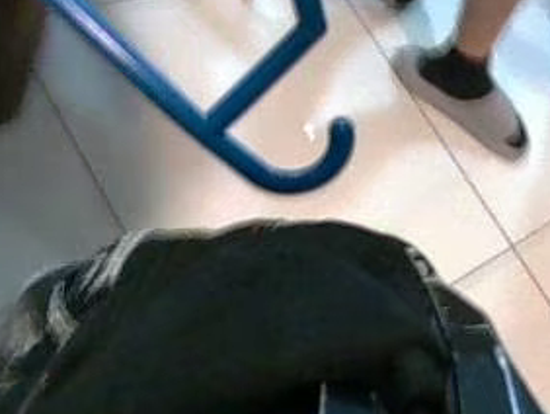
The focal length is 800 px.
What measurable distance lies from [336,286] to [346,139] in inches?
4.44

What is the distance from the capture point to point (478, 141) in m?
1.24

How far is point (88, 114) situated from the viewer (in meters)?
0.98

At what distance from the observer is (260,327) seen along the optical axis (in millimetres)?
90

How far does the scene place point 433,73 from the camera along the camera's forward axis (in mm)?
1183

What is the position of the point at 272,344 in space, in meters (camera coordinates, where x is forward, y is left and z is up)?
(0.087, 0.000, -0.015)

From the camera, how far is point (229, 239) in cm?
10.6

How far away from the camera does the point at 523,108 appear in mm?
1350

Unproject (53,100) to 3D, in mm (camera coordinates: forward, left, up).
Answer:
(968, 263, 127)

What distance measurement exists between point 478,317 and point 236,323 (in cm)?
2.9

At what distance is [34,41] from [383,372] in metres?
0.81

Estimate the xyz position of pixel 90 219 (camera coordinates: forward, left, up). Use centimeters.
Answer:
(95.6, 21.6, -1.5)

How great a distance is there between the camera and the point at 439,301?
95 millimetres

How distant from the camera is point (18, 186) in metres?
0.93

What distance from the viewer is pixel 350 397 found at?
82 millimetres
